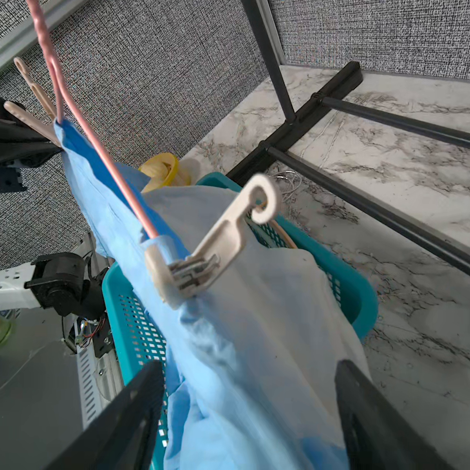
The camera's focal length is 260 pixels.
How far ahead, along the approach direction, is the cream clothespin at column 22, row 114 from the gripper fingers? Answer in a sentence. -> The axial distance from the jaws to the cream clothespin at column 22, row 114 is 0.242 metres.
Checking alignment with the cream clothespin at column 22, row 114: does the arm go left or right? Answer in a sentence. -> With respect to the fingers, the cream clothespin at column 22, row 114 is located on the left.
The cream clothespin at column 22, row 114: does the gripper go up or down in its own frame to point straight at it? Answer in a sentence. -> In the tool frame, pointing straight at the cream clothespin at column 22, row 114 requires the gripper to move up.
